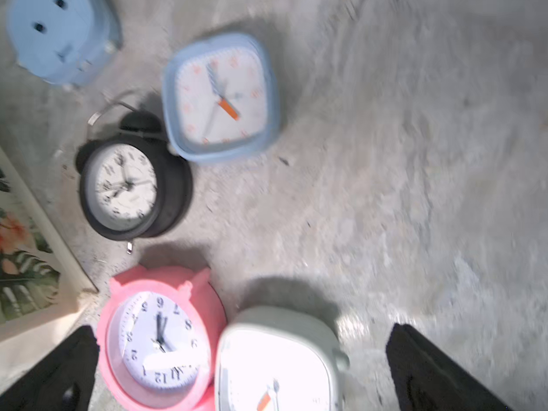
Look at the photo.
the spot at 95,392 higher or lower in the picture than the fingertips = lower
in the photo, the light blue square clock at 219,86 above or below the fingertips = above
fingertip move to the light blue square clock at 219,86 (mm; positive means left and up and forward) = [+18, +38, +196]
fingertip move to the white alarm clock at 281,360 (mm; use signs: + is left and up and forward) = [-29, -116, +70]
